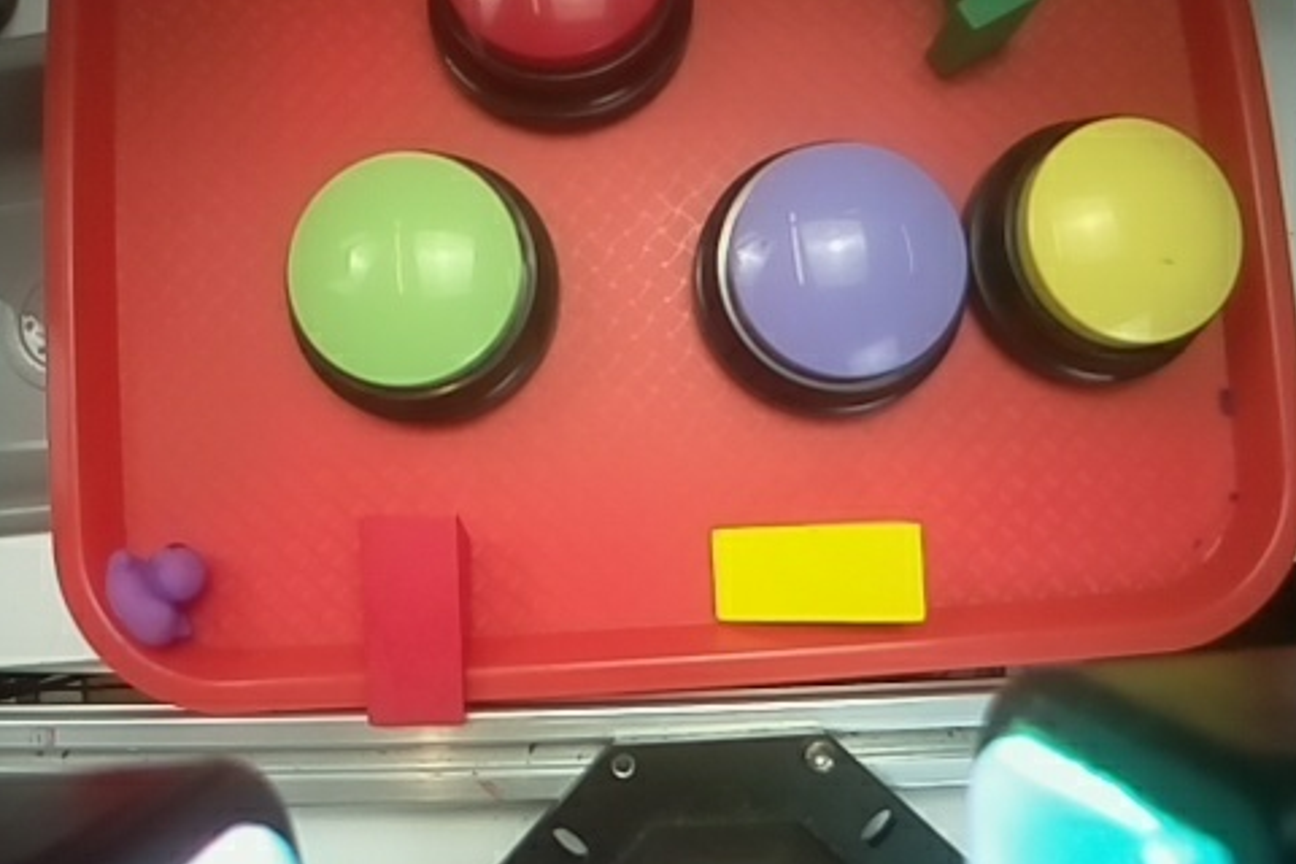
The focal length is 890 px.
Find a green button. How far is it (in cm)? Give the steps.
Position in the image: (409, 274)
Opposite edges: (290, 272), (530, 272)
Span in pixels = 530 − 290 = 240 px
Actual span ≈ 7.8 cm
Depth = focal length × actual span / span in pixels = 890 × 7.8 / 240 = 28.9 cm
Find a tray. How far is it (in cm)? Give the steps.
Position in the image: (241, 39)
Opposite edges: (48, 277), (1285, 252)
Span in pixels = √((1285 − 48)² + (277 − 252)²) = 1237 px
Actual span ≈ 43.1 cm
Depth = focal length × actual span / span in pixels = 890 × 43.1 / 1237 = 31.0 cm
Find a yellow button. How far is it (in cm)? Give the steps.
Position in the image: (1129, 214)
Opposite edges: (1129, 120), (1129, 346)
Span in pixels = 346 − 120 = 226 px
Actual span ≈ 7.4 cm
Depth = focal length × actual span / span in pixels = 890 × 7.4 / 226 = 29.1 cm
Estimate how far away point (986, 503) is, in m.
0.312
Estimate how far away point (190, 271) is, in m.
0.314
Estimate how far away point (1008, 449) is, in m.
0.312
